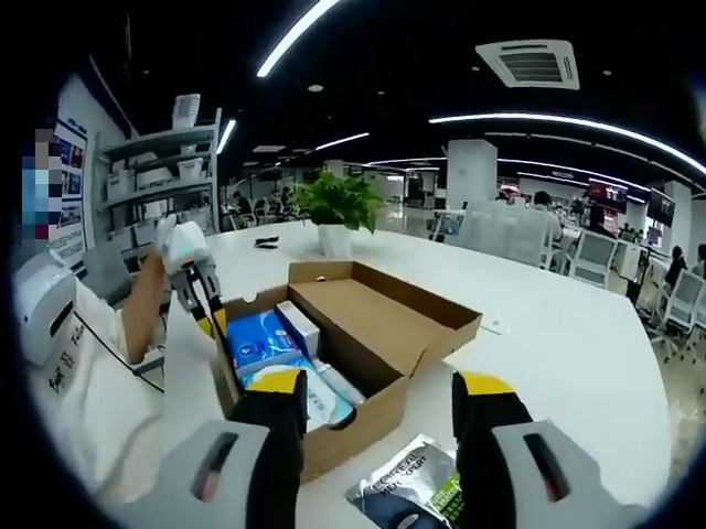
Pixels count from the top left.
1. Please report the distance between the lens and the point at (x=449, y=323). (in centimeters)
I'd estimate 34.1 centimeters.
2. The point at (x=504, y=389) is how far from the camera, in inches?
It's 3.0 inches away.
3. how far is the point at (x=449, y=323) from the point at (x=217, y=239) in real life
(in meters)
About 1.569 meters apart.
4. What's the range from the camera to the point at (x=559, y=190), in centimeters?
It's roughly 381.7 centimeters from the lens.
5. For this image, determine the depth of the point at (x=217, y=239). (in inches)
The camera is 52.6 inches from the point at (x=217, y=239).
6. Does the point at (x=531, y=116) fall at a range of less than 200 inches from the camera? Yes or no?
Yes
